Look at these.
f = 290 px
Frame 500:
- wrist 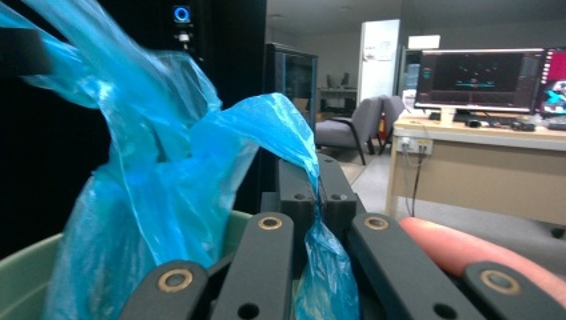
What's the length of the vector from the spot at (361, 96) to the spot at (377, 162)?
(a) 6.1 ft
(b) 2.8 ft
a
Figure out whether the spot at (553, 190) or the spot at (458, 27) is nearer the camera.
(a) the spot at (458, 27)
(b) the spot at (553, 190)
b
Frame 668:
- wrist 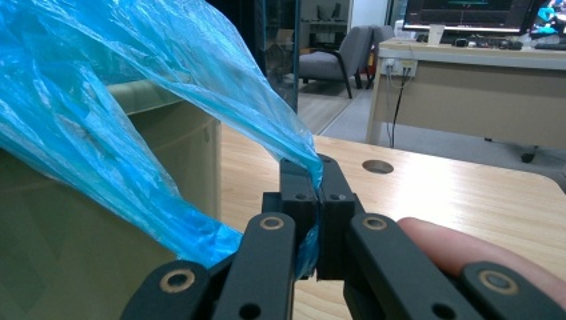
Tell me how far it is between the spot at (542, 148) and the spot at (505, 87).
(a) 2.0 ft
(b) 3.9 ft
b
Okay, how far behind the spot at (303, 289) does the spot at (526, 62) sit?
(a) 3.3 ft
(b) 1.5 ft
a
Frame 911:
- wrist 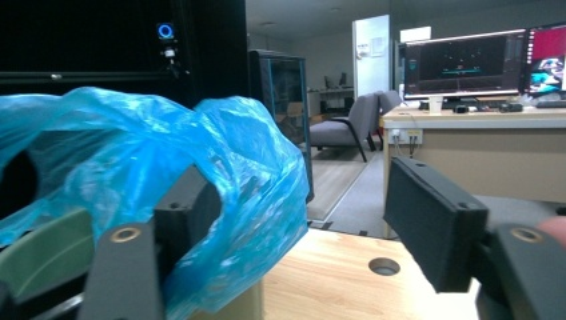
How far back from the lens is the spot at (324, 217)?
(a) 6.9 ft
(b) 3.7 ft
a
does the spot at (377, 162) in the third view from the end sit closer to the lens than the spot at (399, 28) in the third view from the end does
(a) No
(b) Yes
b
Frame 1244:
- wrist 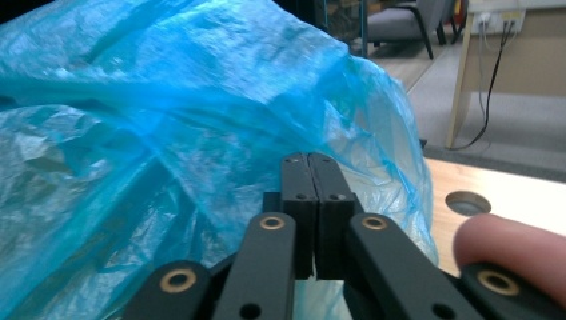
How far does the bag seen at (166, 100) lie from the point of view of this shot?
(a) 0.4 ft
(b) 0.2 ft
a
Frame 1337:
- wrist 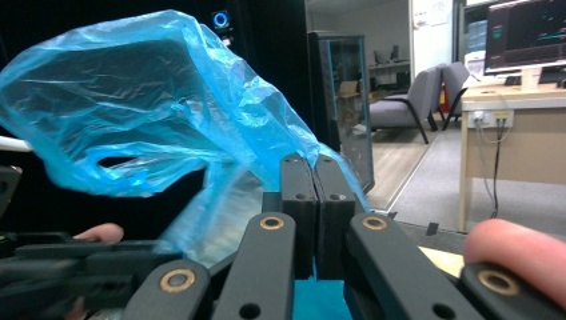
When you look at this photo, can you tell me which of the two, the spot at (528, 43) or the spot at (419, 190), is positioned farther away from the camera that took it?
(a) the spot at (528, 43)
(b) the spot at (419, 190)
b
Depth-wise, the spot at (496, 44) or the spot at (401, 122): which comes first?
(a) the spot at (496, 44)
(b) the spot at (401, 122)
a
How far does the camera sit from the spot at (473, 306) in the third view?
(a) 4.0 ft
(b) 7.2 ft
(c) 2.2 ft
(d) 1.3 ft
d
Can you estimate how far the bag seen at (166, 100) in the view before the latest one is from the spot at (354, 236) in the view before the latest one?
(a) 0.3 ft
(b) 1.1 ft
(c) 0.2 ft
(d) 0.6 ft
a
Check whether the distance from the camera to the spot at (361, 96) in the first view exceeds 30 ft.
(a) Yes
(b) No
b
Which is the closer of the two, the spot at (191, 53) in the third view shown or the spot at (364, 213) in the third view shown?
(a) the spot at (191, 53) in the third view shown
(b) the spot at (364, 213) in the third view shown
a
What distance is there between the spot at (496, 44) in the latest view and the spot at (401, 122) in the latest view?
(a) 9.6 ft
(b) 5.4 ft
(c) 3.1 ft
b
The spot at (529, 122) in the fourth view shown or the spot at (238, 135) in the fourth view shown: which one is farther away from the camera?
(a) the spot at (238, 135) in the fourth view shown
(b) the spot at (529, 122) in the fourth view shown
b
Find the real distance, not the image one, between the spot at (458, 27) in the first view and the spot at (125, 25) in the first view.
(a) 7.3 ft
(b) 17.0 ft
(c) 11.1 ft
b
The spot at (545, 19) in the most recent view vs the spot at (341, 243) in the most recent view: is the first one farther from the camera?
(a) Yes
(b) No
a
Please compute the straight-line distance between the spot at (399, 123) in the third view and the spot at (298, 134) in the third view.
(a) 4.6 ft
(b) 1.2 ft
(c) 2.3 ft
c
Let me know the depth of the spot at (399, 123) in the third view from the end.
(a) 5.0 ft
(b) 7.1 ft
a
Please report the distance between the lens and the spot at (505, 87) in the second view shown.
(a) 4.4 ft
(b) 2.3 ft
a
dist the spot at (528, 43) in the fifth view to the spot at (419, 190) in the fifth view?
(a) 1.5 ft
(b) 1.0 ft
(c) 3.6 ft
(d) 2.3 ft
c
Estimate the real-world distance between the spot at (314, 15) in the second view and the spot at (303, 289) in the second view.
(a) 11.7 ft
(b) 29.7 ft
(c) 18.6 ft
c
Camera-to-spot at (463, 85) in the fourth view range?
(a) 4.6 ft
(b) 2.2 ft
a
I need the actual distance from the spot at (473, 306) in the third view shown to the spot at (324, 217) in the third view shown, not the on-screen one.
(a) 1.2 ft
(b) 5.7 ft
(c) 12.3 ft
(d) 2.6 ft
b
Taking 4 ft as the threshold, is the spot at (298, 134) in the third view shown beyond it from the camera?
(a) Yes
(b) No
a
